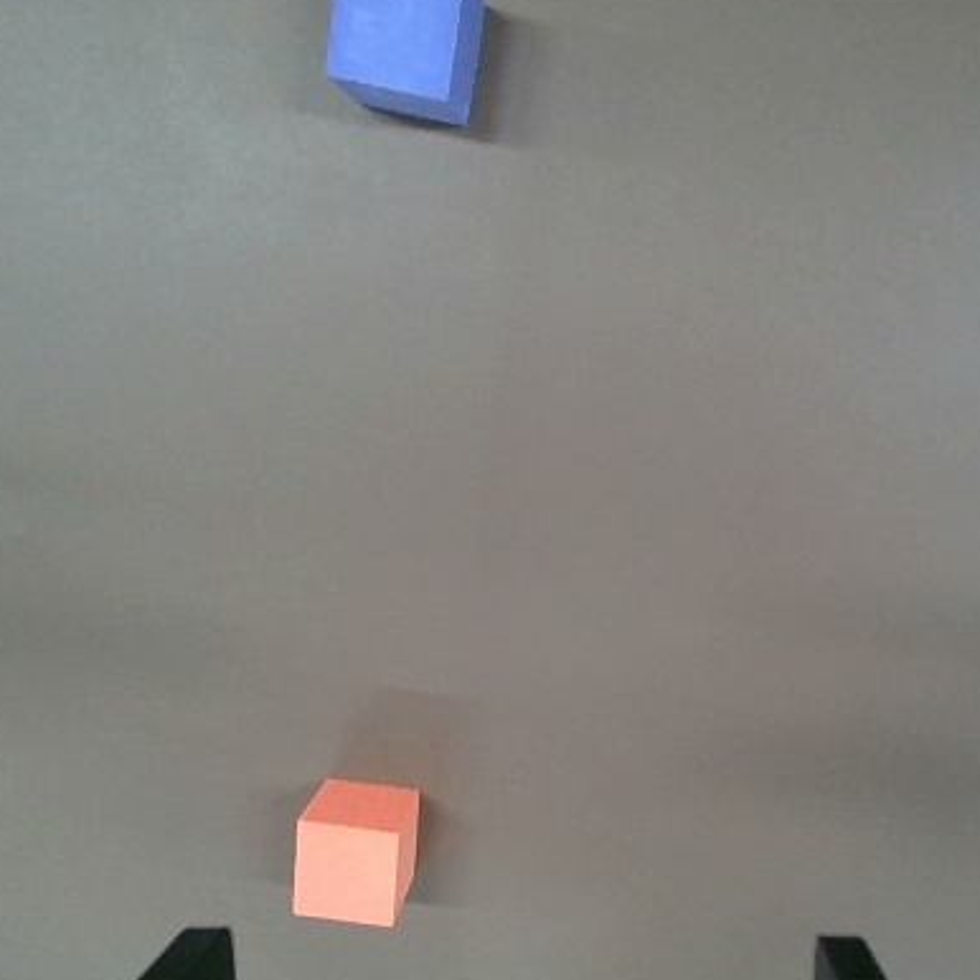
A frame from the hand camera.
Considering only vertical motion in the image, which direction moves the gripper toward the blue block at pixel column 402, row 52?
Up

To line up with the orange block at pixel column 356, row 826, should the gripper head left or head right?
Left

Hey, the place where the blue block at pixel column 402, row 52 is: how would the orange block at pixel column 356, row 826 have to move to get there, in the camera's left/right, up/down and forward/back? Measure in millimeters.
Right: 49 mm, up: 391 mm, back: 113 mm

